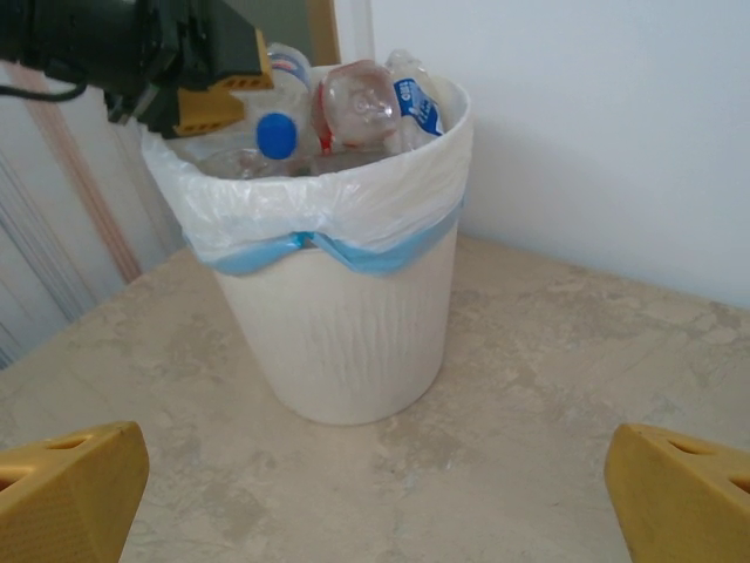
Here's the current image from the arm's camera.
Question: For the blue label at x=415, y=102 to reach the location of the blue cap at x=274, y=135, what distances along the camera's left/right, up/down and forward/back are needed?
Answer: left by 4.2 inches; down by 1.8 inches; back by 2.2 inches

Question: Is the blue cap at x=274, y=135 thinner than 0.5 inches in width? Return a boolean.
Answer: false

